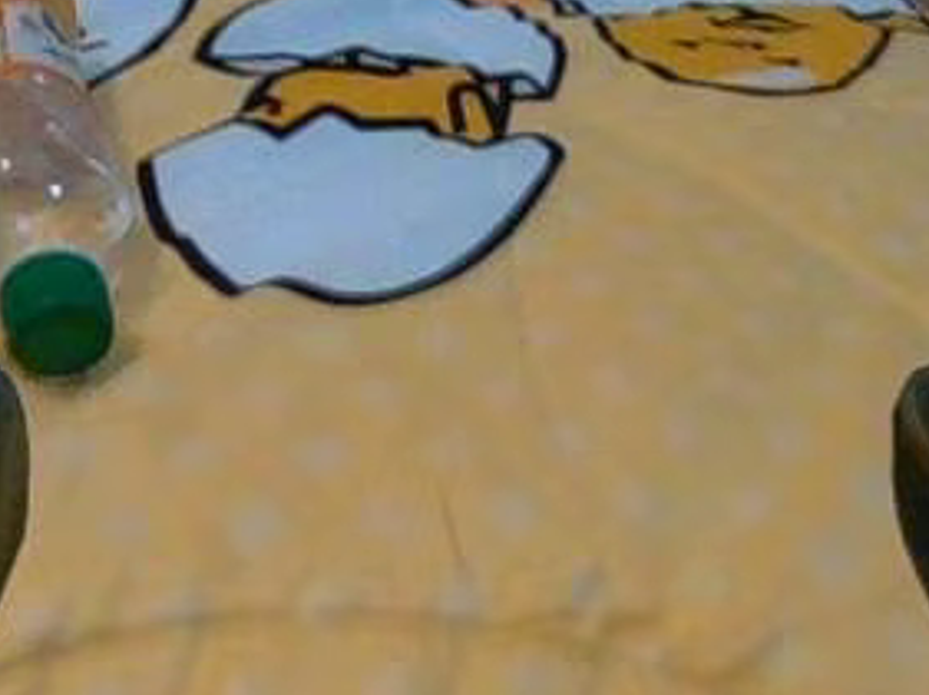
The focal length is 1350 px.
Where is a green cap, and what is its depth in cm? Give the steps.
Pixel: (57, 316)
Edge pixels: (41, 252), (71, 371)
Size in pixels = sqrt((71 - 41)^2 + (371 - 252)^2) = 123 px
Physical size: about 2.9 cm
Depth = focal length * physical size / size in pixels = 1350 * 2.9 / 123 = 31.8 cm
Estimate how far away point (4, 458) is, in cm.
10.0
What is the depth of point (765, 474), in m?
0.312
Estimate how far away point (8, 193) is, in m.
0.384
